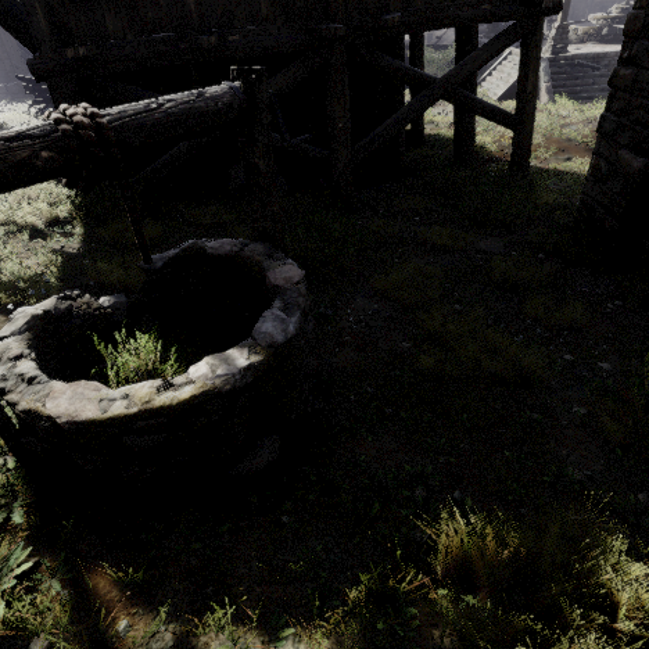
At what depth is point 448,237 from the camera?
7881 mm

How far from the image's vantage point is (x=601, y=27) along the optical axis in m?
20.8

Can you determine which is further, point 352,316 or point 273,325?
point 352,316

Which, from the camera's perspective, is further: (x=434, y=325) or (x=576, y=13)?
(x=576, y=13)

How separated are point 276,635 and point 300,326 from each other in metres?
1.47

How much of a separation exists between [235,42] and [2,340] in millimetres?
6430

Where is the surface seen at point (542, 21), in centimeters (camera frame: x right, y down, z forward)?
(451, -633, 903)

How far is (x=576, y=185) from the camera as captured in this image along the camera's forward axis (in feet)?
36.8

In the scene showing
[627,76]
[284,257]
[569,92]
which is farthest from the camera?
[569,92]

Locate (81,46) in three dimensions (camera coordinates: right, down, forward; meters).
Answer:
(-3.63, -4.16, 6.18)

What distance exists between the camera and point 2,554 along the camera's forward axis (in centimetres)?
214

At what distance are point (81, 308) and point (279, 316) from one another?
175cm

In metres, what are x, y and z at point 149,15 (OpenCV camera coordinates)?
(-2.69, -4.74, 6.37)

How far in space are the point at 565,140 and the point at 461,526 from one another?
15561 millimetres

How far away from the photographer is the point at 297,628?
2.00m

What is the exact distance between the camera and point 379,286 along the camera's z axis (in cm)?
587

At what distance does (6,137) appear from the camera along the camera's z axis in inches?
74.4

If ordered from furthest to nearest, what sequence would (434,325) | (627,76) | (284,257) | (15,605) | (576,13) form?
(576,13) → (627,76) → (434,325) → (284,257) → (15,605)

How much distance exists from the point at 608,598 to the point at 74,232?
7.04m

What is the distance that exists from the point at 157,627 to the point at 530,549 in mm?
1761

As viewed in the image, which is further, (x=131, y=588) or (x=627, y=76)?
(x=627, y=76)

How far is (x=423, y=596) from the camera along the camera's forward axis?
2.18 metres

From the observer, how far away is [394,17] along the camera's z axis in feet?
23.7
